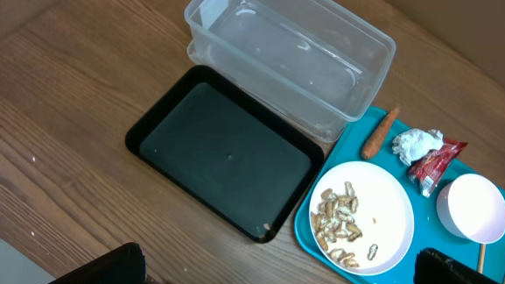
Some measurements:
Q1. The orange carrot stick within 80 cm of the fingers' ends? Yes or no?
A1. Yes

